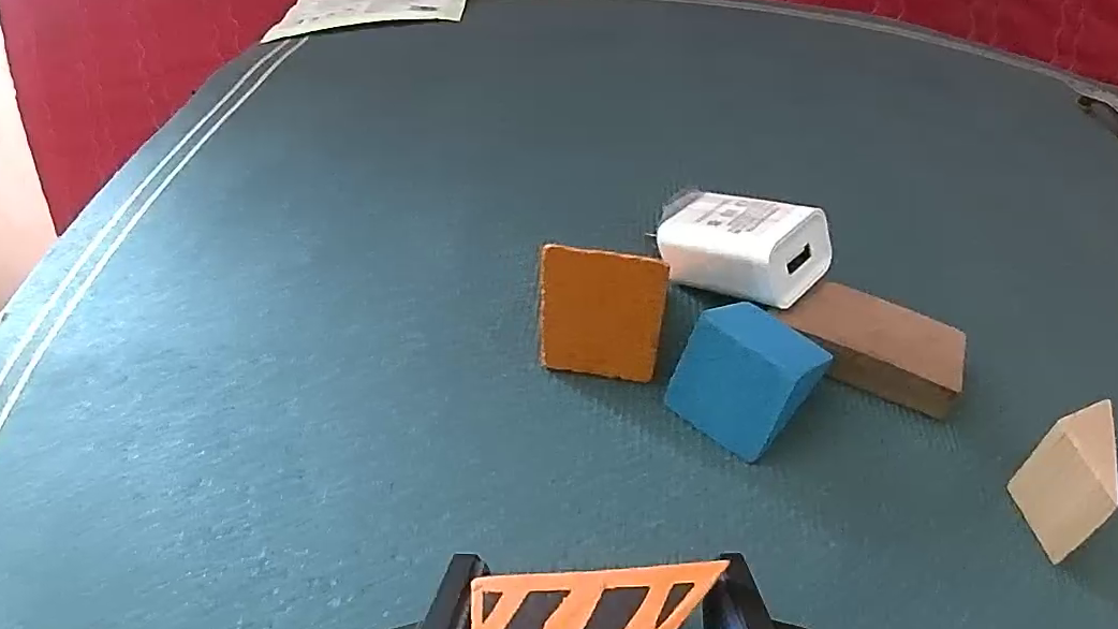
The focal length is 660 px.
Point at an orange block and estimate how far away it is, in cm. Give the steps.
Position in the image: (602, 301)
Edge pixels: (540, 304), (660, 321)
Span in pixels = sqrt((660 - 540)^2 + (321 - 304)^2) = 121 px
Real span: about 2.9 cm
Depth = focal length * real span / span in pixels = 660 * 2.9 / 121 = 15.8 cm
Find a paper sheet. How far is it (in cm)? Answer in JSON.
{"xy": [424, 0], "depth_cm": 40.0}
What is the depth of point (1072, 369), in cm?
19.0
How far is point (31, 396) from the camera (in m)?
0.16
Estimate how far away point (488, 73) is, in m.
0.32
